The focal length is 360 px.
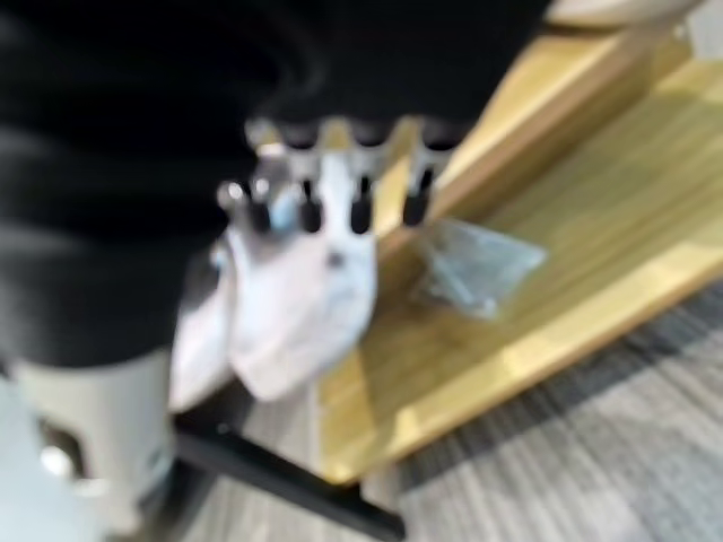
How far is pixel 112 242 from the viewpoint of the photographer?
2.39 inches

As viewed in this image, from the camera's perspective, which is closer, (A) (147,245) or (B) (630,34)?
(A) (147,245)

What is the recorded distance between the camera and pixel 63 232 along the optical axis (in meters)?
0.058

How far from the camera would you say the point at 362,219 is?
6.26 inches

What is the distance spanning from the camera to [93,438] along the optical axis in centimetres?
9.9

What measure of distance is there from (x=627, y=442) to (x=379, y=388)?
0.249m

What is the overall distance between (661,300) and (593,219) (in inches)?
5.48

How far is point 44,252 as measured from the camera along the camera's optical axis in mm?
59

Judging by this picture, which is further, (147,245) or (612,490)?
(612,490)

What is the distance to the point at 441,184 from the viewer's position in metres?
0.238

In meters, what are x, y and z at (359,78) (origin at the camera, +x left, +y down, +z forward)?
(-0.003, -0.041, 0.070)

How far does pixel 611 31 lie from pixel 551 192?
0.291m

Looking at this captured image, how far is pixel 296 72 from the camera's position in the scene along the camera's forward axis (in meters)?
0.063

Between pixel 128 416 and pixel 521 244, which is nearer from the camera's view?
pixel 128 416

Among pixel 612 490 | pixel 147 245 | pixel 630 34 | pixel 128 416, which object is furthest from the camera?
pixel 612 490

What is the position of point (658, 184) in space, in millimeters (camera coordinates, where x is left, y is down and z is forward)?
(-333, -110, 378)

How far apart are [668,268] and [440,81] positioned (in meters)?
0.355

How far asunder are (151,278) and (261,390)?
0.610 ft

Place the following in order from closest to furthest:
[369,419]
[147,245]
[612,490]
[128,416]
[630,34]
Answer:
[147,245] < [128,416] < [630,34] < [612,490] < [369,419]

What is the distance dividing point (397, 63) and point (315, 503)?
37.1 cm

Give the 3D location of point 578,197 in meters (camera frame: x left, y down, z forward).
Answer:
(-0.288, -0.112, 0.440)

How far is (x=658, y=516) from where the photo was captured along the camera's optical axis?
0.936 ft

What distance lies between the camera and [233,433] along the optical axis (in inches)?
12.22
